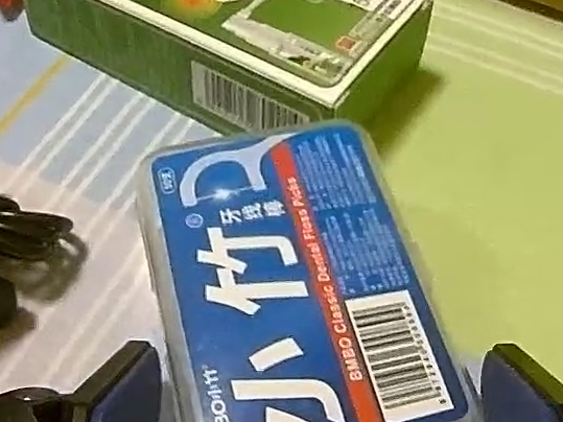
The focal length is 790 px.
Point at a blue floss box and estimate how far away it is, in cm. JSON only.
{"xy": [314, 296], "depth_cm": 14.9}
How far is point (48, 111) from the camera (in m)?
0.223
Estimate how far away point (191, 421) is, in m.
0.125
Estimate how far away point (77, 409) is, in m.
0.103
